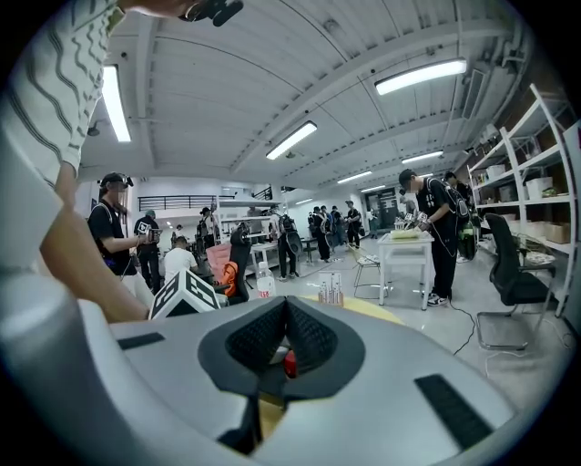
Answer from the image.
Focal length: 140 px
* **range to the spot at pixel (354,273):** 2.51 m
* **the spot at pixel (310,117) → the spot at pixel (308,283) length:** 2.95 m
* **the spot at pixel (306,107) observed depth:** 1.49 m
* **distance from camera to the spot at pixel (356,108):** 1.65 m
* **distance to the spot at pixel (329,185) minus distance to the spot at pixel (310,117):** 2.47 m
